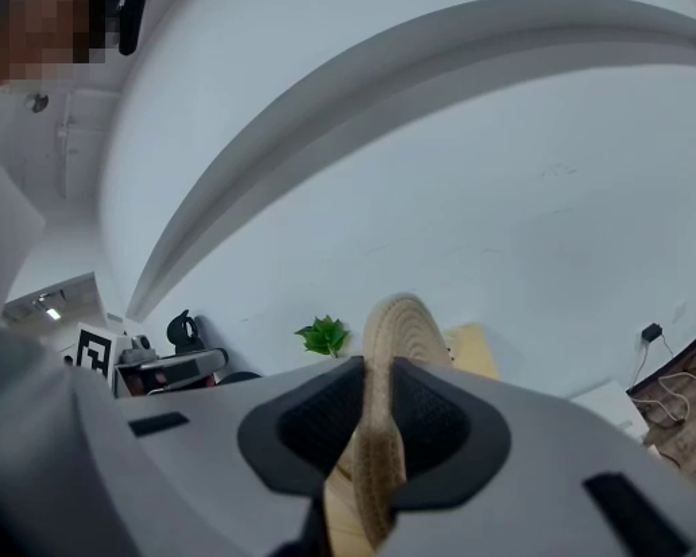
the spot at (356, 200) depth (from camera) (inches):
22
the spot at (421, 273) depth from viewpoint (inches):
21
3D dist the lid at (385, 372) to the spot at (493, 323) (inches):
22
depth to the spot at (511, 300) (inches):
18
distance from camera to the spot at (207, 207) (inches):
30
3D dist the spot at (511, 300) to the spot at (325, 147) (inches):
28
